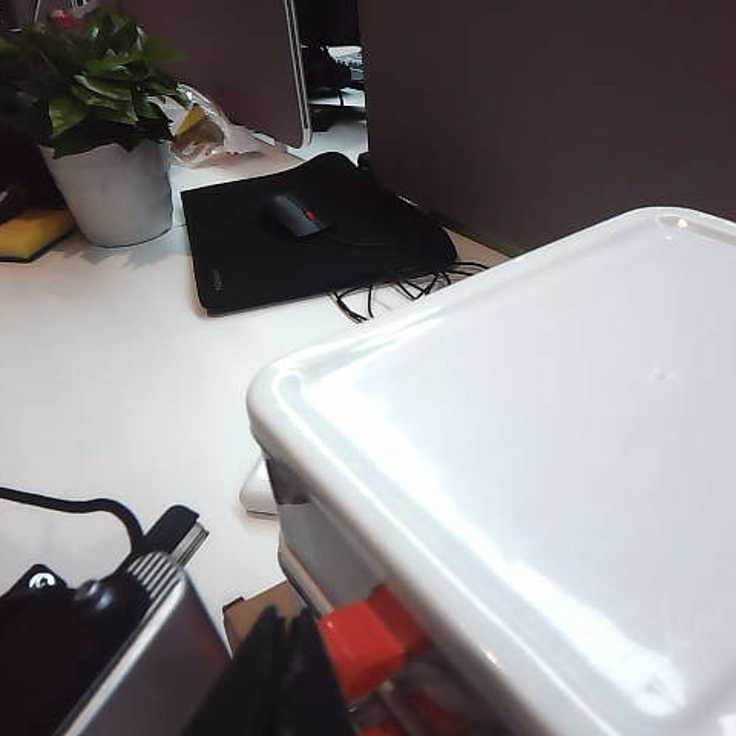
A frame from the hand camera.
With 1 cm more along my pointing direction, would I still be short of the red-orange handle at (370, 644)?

yep

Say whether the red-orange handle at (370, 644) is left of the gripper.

nope

